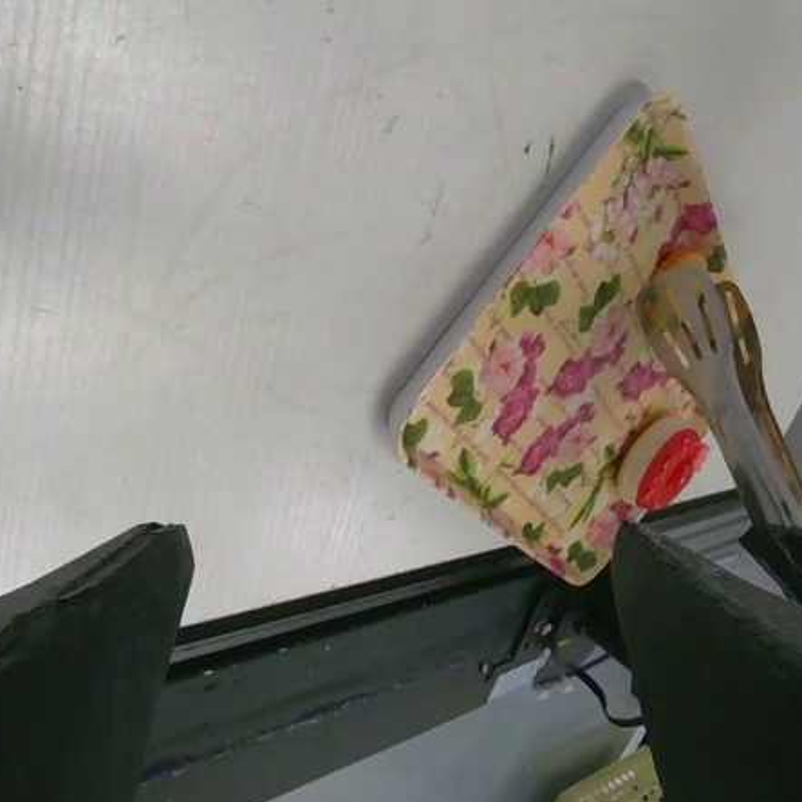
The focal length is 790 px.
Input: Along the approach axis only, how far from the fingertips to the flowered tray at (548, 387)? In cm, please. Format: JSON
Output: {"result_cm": 22.2}
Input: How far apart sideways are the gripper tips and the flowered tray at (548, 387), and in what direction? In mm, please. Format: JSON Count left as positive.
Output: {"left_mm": -81}
